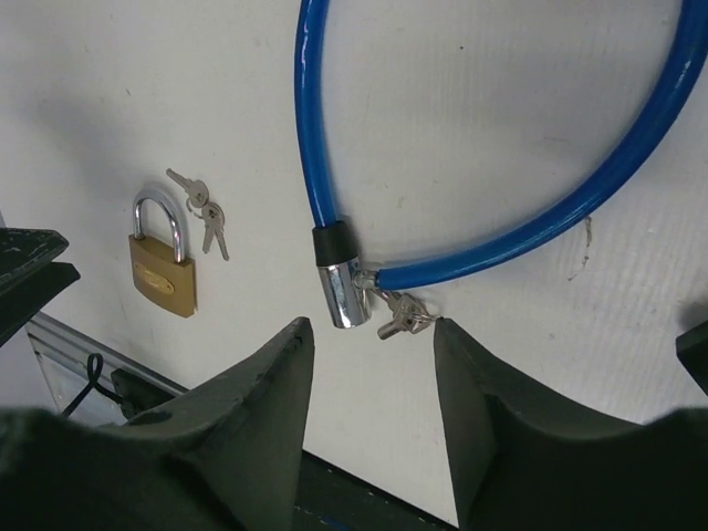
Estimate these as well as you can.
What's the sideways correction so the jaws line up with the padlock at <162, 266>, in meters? left: 0.171 m
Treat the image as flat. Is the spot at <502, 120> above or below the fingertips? above
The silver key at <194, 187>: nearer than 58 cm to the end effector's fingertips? yes
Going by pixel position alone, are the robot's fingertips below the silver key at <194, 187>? yes
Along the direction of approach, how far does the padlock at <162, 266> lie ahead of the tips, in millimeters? 161 mm
